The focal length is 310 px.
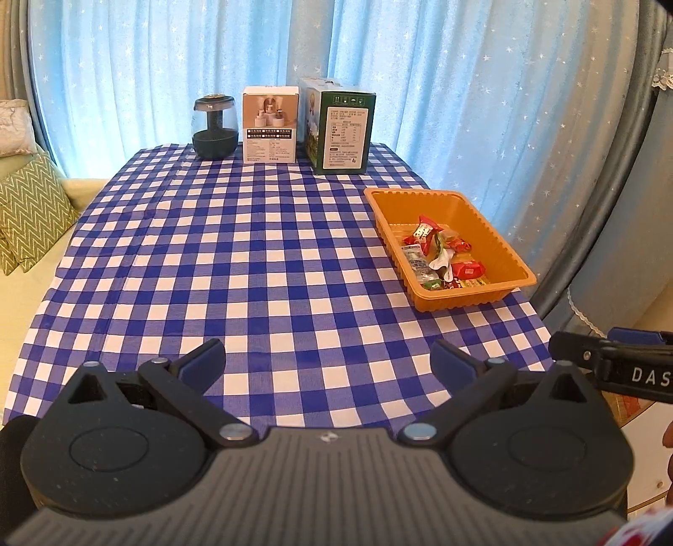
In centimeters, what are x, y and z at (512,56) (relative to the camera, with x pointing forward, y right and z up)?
(70.6, 59.3, 67.2)

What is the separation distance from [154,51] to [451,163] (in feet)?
3.733

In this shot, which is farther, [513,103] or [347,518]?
[513,103]

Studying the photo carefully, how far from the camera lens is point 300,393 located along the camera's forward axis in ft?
1.047

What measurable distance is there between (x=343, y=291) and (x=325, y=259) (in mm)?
73

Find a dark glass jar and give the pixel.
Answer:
(215, 126)

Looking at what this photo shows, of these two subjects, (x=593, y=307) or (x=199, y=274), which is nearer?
(x=199, y=274)

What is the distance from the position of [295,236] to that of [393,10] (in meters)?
0.745

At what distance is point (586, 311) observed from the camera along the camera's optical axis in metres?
0.962

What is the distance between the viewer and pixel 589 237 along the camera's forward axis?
0.974 m

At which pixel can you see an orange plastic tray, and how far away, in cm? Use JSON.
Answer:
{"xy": [483, 243], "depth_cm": 50.6}

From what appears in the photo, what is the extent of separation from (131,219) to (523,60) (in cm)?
119.0

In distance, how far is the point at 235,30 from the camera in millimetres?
750

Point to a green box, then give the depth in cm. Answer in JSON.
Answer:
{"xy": [341, 126], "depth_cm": 64.9}

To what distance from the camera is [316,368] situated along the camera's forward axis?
347 millimetres

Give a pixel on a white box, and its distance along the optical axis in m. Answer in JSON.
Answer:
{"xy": [271, 124], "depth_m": 0.694}

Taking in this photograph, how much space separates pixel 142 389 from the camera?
7.7 centimetres

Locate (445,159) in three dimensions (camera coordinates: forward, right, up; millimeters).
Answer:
(1010, 414, 373)

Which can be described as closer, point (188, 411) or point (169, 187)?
point (188, 411)

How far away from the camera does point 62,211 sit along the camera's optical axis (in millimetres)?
948

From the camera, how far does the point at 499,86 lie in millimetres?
784
